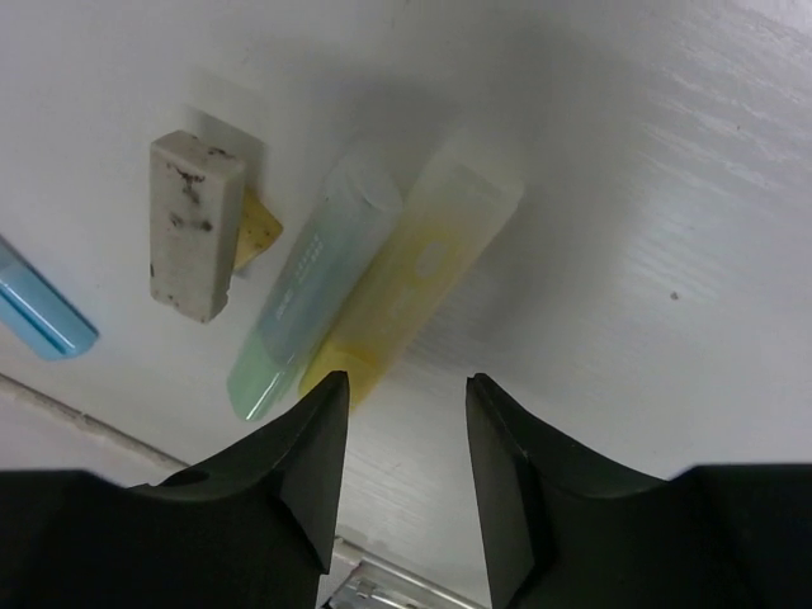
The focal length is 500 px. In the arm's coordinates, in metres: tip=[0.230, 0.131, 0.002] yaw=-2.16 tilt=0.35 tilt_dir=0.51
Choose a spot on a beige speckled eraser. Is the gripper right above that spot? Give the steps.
Beige speckled eraser: at (196, 178)
Where the gripper would land: (425, 338)
Error right in the picture: about -0.052 m
Error up in the picture: about 0.059 m
Picture right, in the arm's axes = (cos(yaw), sin(yaw)) = (cos(-2.16), sin(-2.16)) = (-0.556, -0.831)
Picture up, in the arm's axes = (-sin(yaw), cos(yaw)) = (0.831, -0.556)
Move = error right * picture right + error up * picture up = -0.052 * (-0.556, -0.831) + 0.059 * (0.831, -0.556) = (0.078, 0.010) m
New position = tip + move = (0.230, 0.131) + (0.078, 0.010) = (0.308, 0.141) m
Distance to move = sqrt(0.078^2 + 0.010^2) = 0.079 m
Lined up (within 0.02 m)? 0.079 >= 0.02, so no
